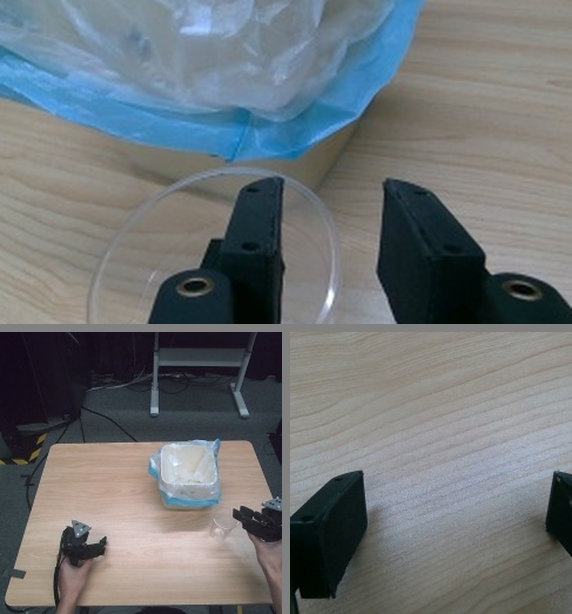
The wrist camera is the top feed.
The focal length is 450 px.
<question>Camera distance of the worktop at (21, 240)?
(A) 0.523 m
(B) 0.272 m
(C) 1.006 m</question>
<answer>B</answer>
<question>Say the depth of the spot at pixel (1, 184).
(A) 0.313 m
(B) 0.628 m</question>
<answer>A</answer>
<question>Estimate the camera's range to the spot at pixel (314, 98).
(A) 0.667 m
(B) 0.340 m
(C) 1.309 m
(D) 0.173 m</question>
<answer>D</answer>
